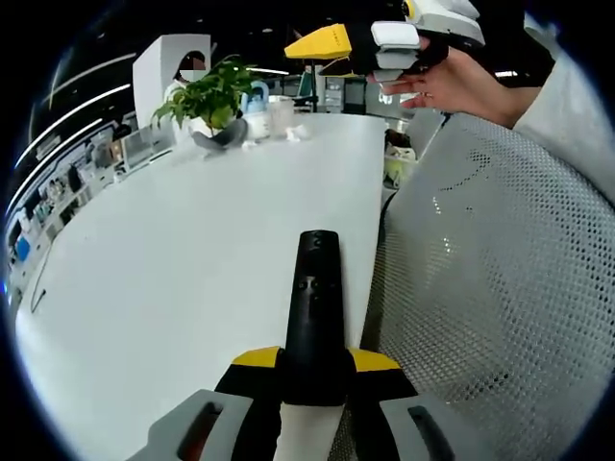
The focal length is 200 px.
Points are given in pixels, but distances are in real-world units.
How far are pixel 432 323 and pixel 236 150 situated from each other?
0.58m

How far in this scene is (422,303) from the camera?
128 millimetres

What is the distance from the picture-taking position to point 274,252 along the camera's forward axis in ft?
0.64

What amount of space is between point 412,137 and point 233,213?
1.24m

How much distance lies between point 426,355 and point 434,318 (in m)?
0.03

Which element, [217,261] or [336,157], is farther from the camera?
[336,157]

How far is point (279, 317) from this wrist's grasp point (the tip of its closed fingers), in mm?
32

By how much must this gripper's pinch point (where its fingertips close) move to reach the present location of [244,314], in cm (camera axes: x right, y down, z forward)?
(-5.4, 0.1, 1.9)

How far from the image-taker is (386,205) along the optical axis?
250mm

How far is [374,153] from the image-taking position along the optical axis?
43.5 centimetres

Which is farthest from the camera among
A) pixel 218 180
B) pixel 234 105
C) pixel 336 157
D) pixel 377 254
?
pixel 234 105

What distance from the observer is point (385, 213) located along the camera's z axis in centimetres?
23.6

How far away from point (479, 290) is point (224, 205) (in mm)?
300

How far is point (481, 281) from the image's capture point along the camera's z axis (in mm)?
88

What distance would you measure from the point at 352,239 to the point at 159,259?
0.22 metres

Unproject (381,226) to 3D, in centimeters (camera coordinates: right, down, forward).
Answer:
(7.5, -2.5, 23.1)

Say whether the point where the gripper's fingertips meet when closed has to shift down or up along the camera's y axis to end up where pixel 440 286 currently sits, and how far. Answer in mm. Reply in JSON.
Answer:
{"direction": "up", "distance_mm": 23}

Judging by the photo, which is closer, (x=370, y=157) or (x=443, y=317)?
(x=443, y=317)

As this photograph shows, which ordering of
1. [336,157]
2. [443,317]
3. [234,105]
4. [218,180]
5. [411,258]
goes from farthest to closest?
[234,105] → [336,157] → [218,180] → [411,258] → [443,317]

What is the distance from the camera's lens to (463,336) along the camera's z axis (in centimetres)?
8.4

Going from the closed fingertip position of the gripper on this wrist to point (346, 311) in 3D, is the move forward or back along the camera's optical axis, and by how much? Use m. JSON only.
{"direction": "forward", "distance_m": 0.020}

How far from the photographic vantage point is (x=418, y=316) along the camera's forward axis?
12.6cm

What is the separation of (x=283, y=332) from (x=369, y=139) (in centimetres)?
60.0

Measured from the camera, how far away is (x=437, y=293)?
11.9 cm

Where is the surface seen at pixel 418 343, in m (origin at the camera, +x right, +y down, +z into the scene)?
(0.067, 0.064, 0.113)

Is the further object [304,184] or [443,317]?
[304,184]

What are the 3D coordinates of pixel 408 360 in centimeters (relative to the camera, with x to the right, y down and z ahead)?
(6.1, 7.6, 11.1)
